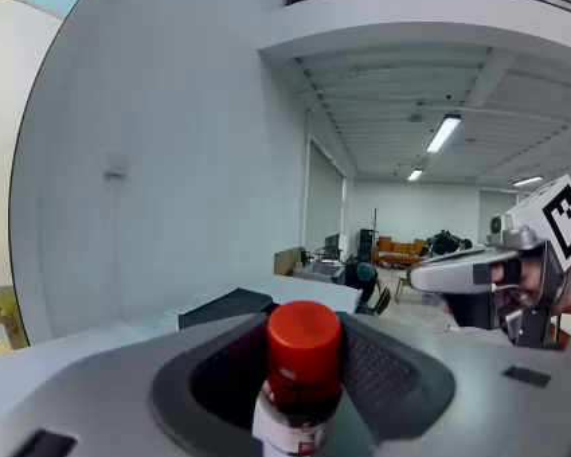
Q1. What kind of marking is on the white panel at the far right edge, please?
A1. A black-and-white square tag pattern

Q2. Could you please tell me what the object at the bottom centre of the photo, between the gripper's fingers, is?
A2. A bottle with a red cap

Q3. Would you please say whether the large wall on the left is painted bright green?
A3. No, it's white

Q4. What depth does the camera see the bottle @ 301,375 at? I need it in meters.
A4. ~0.09 m.

